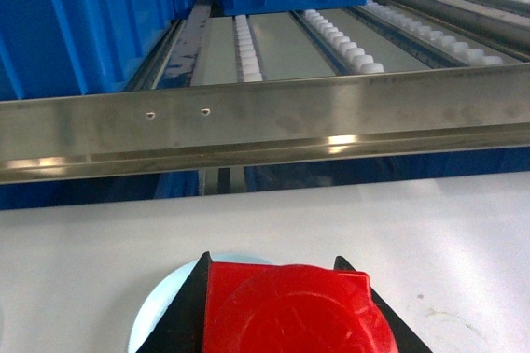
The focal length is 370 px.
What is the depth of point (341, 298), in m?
0.064
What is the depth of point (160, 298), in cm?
37.4
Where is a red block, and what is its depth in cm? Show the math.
Pixel: (294, 331)
Edges: (204, 330), (390, 330)
Span in pixels = 390 - 204 = 186 px
Real span ≈ 3.2 cm
Depth = focal length · real span / span in pixels = 370 · 3.2 / 186 = 6.4 cm
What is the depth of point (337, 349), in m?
0.060
